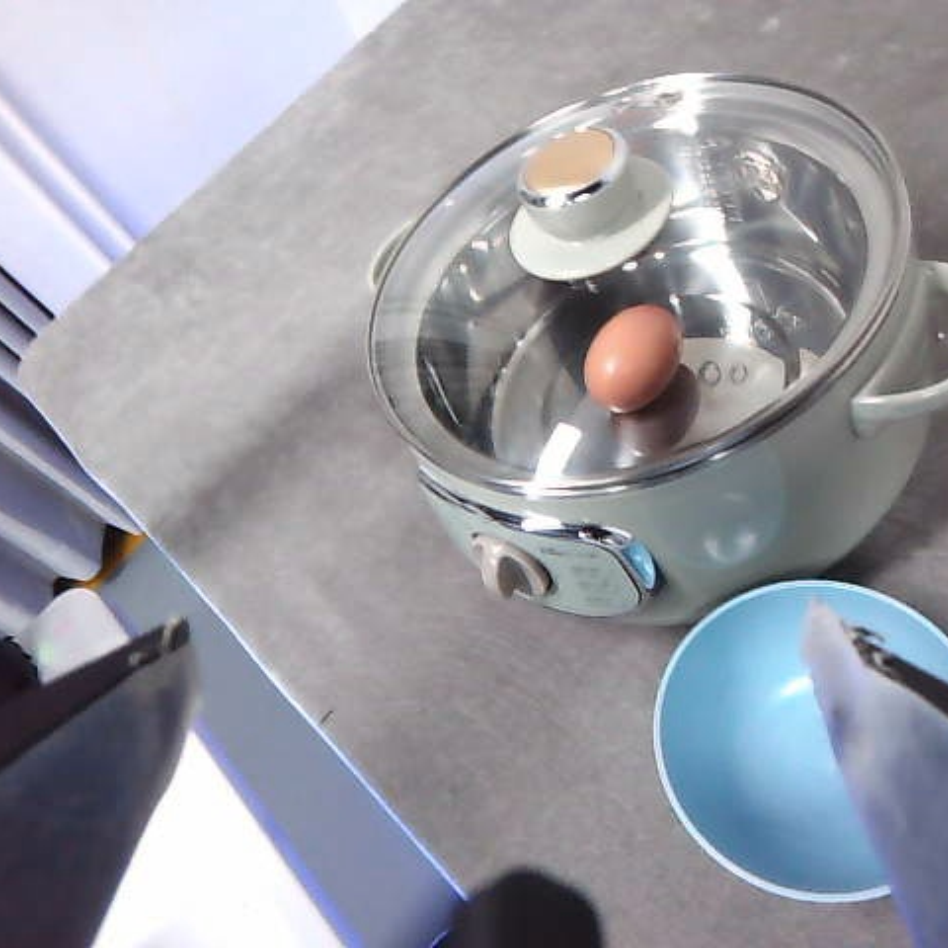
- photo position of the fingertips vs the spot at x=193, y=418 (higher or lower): lower
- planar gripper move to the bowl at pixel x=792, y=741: right by 0.12m and down by 0.17m
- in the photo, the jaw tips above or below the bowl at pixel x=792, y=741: above
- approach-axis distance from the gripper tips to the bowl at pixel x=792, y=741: 0.20m
